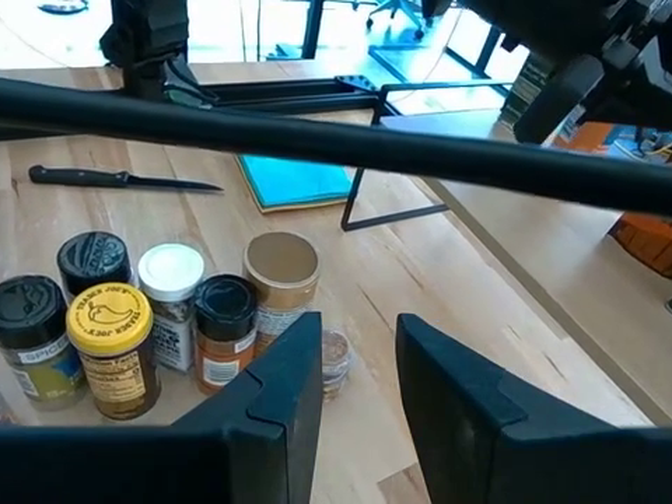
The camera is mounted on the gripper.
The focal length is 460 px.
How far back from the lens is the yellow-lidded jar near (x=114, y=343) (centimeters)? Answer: Looks like 26.4 cm.
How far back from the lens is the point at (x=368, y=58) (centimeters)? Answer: Looks like 315.4 cm.
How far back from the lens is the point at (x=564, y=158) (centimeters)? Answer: Looks like 6.4 cm.
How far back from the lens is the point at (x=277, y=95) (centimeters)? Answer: Looks like 73.3 cm.
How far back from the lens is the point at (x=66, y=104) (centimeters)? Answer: Looks like 6.6 cm.
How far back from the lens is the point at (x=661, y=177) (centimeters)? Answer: Looks like 6.2 cm.
